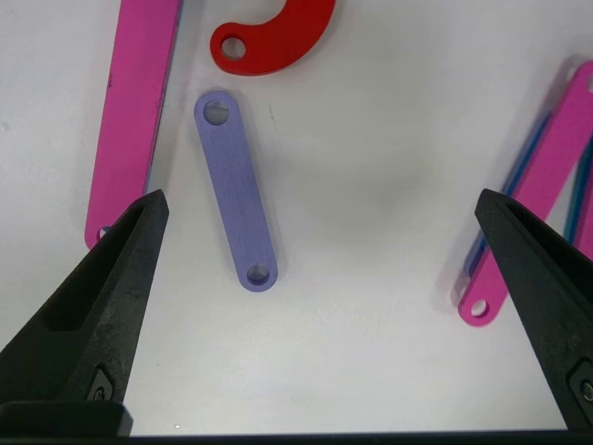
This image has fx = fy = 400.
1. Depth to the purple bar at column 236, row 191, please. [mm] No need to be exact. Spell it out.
One hundred sixty-eight millimetres.
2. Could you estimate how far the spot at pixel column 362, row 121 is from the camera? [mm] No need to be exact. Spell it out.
One hundred seventy-three millimetres.
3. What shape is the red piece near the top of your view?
Curved, like a hook or arc
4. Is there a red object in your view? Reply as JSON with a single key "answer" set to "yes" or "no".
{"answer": "yes"}
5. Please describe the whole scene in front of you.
Several colourful flat pieces with holes at their ends lie on a white surface, including pink bars, a purple bar and a curved red piece. Some pink and blue bars overlap on the right. The two dark fingers of your gripper reach in from the left and right sides.
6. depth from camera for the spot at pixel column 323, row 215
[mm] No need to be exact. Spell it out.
One hundred eighty millimetres.
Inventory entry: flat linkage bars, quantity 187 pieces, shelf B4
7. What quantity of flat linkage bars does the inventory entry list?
187 pieces
